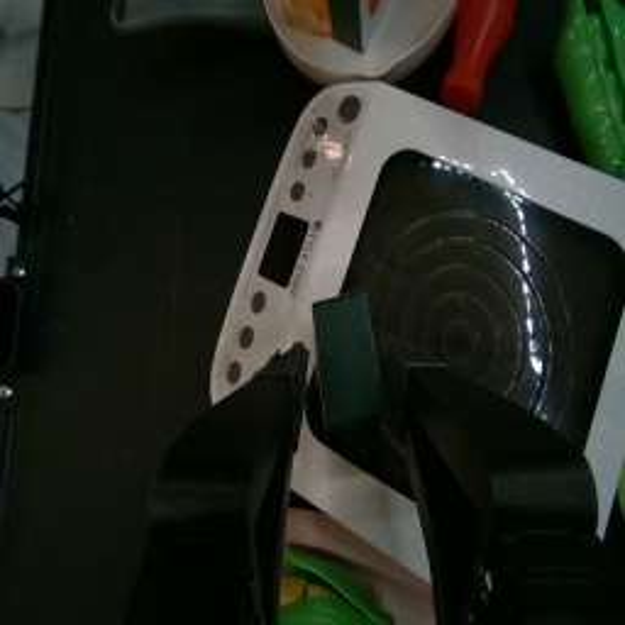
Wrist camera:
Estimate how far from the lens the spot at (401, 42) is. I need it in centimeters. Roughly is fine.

Approx. 20cm

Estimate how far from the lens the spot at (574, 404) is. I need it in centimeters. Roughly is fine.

Approx. 16cm

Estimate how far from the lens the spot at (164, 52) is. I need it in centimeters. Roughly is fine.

Approx. 24cm

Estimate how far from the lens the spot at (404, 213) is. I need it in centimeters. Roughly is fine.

Approx. 18cm

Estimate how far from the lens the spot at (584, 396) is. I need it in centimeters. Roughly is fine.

Approx. 16cm

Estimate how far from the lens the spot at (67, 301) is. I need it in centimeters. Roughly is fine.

Approx. 23cm

